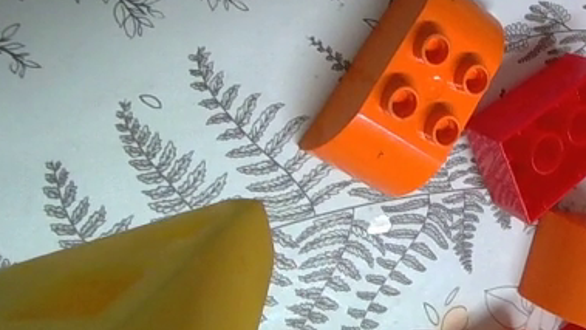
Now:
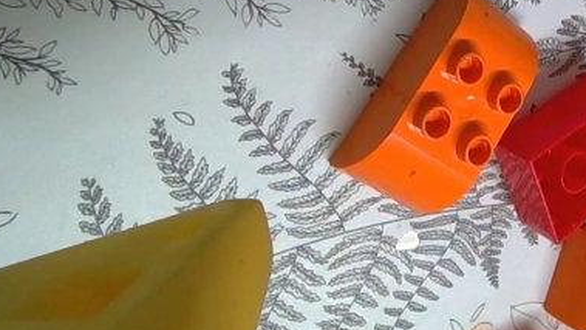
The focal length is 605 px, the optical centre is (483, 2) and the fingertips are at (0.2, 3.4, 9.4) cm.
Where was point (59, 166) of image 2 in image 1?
[22, 149]
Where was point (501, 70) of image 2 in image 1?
[467, 52]
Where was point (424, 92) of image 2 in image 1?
[391, 73]
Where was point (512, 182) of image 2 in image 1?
[484, 166]
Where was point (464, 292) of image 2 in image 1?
[437, 276]
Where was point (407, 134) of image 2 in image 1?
[374, 114]
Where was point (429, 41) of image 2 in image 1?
[396, 25]
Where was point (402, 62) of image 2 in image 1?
[370, 47]
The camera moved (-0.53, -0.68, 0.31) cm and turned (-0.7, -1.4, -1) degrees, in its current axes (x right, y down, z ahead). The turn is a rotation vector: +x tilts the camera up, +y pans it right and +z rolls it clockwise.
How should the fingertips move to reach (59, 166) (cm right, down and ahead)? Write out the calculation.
In image 1: (22, 149)
Lens distortion: small
Without the rotation = (22, 149) rotated by (0.7, 1.4, 1) degrees = (44, 131)
Shift in y = 131 - 166 = -35 px
Pixels from centre = 131 - 2 = 129 px
Depth = (focal length * move down - pixels from centre * move ahead) / shift = (605 * (-0.68) - 129 * 0.31) / (-35) = (-411.4 - 39.99) / (-35) = -451.39 / (-35) = 12.9 cm
Right of the camera ≈ -9.2 cm
Down from the camera ≈ 3.5 cm
Offset = (right, down, depth) - fingertips = (-9.2, 3.5, 12.9) - (0.2, 3.4, 9.4) = (-9.4, 0.1, 3.5) cm
Would the fingertips close on that exact spot? no
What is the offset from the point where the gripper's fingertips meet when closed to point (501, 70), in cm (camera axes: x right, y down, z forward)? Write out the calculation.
In image 1: (467, 52)
Lens distortion: small
Without the rotation = (467, 52) rotated by (0.7, 1.4, 1) degrees = (481, 44)
Shift in y = 44 - 70 = -26 px
Pixels from centre = 44 - 2 = 42 px
Depth = (focal length * move down - pixels from centre * move ahead) / shift = (605 * (-0.68) - 42 * 0.31) / (-26) = (-411.4 - 13.02) / (-26) = -424.42 / (-26) = 16.3 cm
Right of the camera = (x - centre x) * depth / focal length = (501 - 483) * 16.3 / 605 = 0.5 cm
Down from the camera = (y - centre y) * depth / focal length = (70 - 2) * 16.3 / 605 = 1.8 cm
Offset = (right, down, depth) - fingertips = (0.5, 1.8, 16.3) - (0.2, 3.4, 9.4) = (0.3, -1.6, 6.9) cm
Would the fingertips close on that exact spot? no
